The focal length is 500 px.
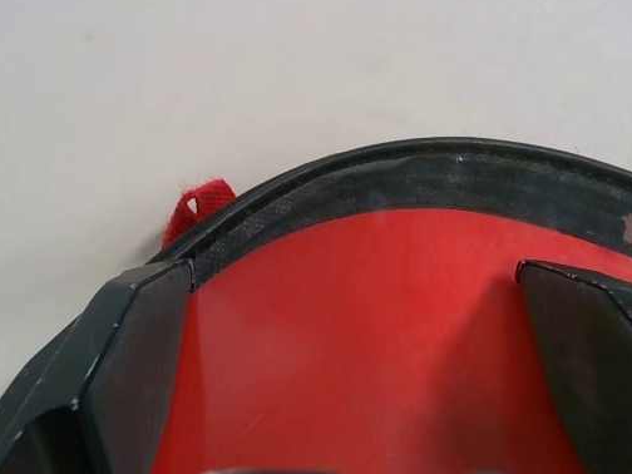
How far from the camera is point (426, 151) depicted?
126mm

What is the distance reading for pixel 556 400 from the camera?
0.287 ft

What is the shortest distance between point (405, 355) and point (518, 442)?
25mm

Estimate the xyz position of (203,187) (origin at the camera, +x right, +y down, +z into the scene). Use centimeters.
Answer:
(-3.0, -1.3, 13.1)

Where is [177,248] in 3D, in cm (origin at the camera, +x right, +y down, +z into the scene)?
(-3.0, 0.3, 10.6)

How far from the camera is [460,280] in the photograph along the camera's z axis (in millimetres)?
109

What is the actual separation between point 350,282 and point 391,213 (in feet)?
0.069

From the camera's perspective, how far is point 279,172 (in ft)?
0.466

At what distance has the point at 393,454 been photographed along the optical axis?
0.297 feet

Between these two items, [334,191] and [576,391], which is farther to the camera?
[334,191]

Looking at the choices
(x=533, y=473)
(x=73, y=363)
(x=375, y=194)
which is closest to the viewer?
(x=73, y=363)

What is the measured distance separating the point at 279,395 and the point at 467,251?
0.053 m

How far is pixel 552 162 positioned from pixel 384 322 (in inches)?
2.38

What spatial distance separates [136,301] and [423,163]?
79 millimetres

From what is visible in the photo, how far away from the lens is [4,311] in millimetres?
115

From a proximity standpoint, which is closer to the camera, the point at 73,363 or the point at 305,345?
the point at 73,363

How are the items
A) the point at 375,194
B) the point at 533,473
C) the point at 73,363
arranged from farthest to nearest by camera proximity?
the point at 375,194
the point at 533,473
the point at 73,363

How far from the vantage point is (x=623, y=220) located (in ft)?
0.386

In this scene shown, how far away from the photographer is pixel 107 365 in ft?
0.205

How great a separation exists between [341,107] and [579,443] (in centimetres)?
11.2

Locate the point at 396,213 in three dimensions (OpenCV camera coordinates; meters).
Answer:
(0.019, -0.006, 0.117)

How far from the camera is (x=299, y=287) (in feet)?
0.348
